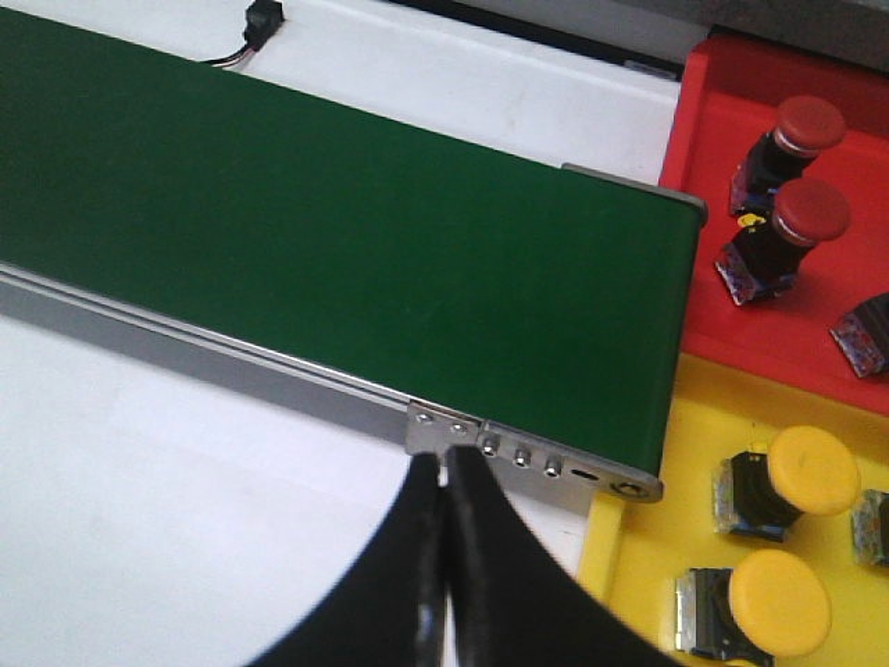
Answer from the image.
Would a sideways shift to the camera's left take the gripper away from or toward the yellow button at pixel <779, 600>?
away from
To drag the yellow button at pixel <779, 600> toward the middle of the image, which side of it do you hold, left or right?
left
